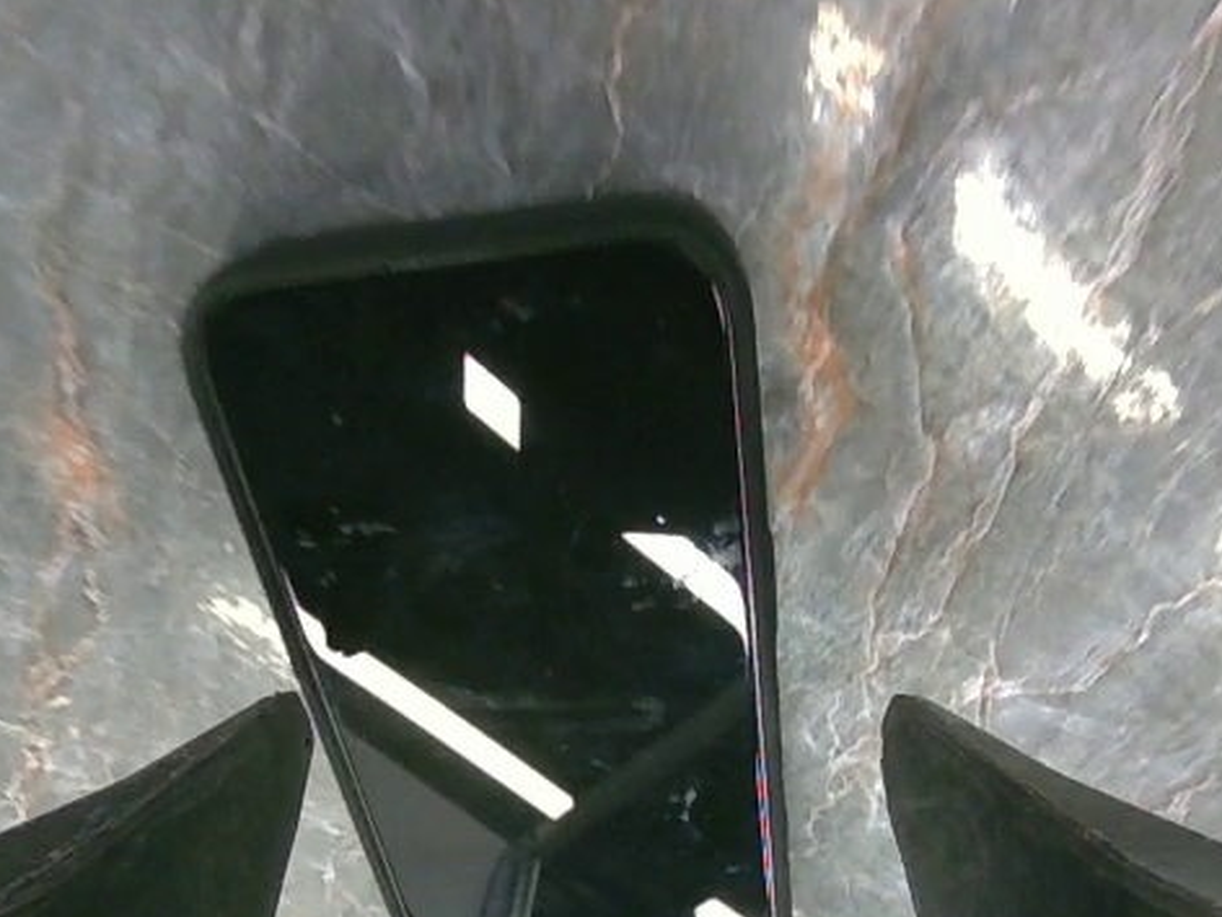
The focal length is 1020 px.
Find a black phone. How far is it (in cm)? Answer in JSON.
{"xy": [482, 423], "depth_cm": 13.9}
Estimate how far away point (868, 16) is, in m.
0.117
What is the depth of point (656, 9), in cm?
11.8
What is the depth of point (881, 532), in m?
0.154
